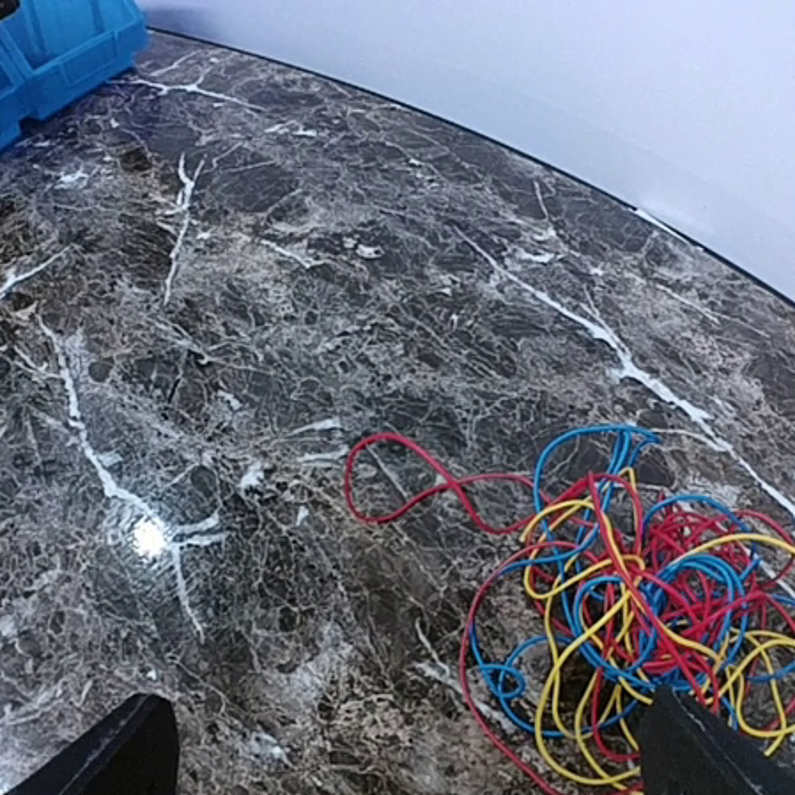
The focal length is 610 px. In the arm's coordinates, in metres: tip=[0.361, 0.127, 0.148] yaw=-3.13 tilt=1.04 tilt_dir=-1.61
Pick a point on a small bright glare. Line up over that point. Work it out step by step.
Small bright glare: at (149, 539)
Going straight down, the gripper lands at: (382, 765)
Offset right in the picture ~ -0.106 m
Offset up in the picture ~ 0.091 m
Picture right, in the arm's axes = (cos(yaw), sin(yaw)) = (cos(-3.13), sin(-3.13)) = (-1.000, -0.012)
Picture up, in the arm's axes = (-sin(yaw), cos(yaw)) = (0.012, -1.000)
Move = offset right * picture right + offset up * picture up = -0.106 * (-1.000, -0.012) + 0.091 * (0.012, -1.000) = (0.107, -0.090) m
Target = tip + move = (0.361, 0.127) + (0.107, -0.090) = (0.468, 0.037) m
Length of the move = sqrt(0.107**2 + (-0.090)**2) = 0.140 m
Lined up before the move (within 0.02 m)? 0.140 >= 0.02, so no
